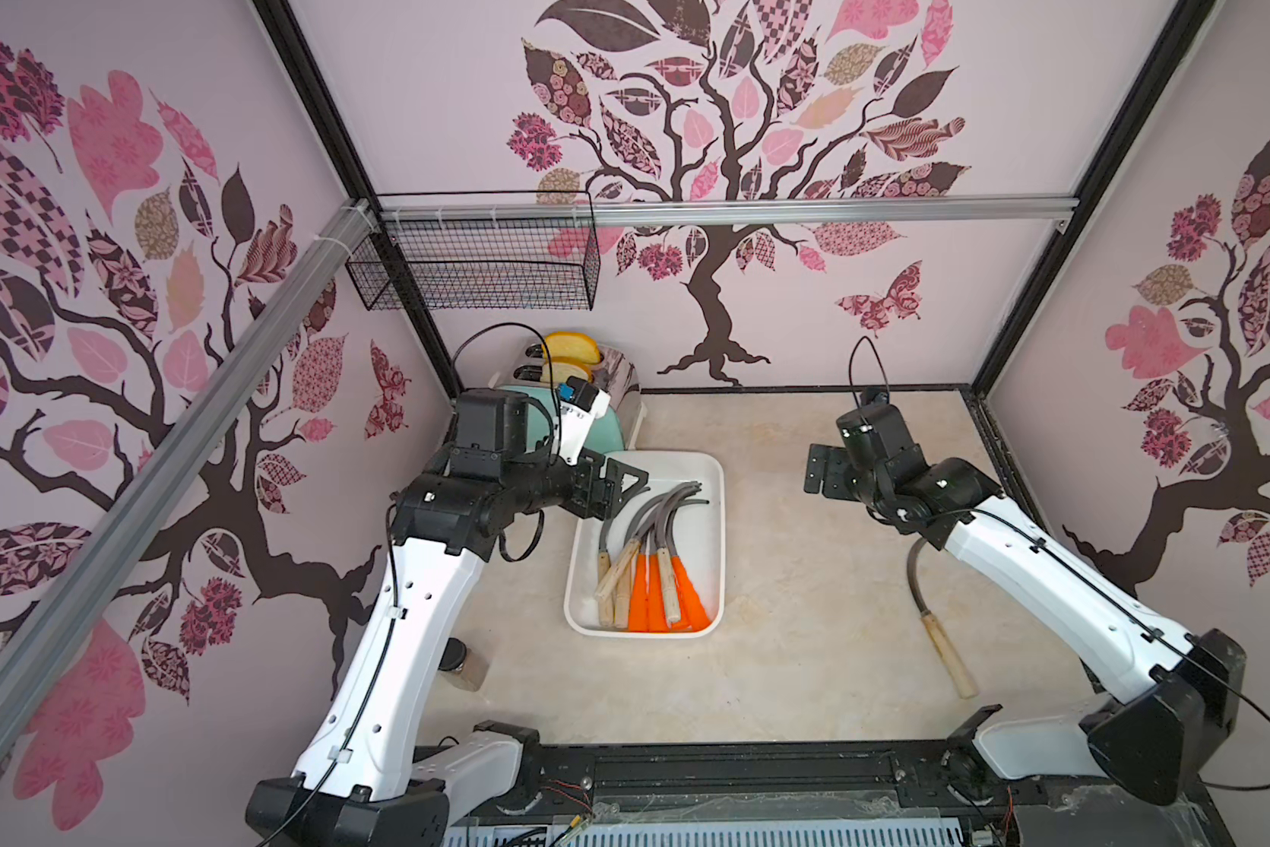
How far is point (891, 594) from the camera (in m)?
0.934
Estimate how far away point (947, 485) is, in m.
0.536
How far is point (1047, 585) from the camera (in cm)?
46.1
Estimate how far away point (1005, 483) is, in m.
1.099
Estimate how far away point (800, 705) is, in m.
0.819
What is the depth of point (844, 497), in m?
0.711
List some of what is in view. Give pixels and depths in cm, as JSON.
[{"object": "small glass spice jar", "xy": [465, 667], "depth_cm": 78.7}]
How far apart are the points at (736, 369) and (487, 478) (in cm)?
79.8
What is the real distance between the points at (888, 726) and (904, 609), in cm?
18.9
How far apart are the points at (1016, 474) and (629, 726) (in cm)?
91.3
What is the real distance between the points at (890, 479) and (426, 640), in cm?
45.2
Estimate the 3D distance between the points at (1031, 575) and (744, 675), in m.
0.500
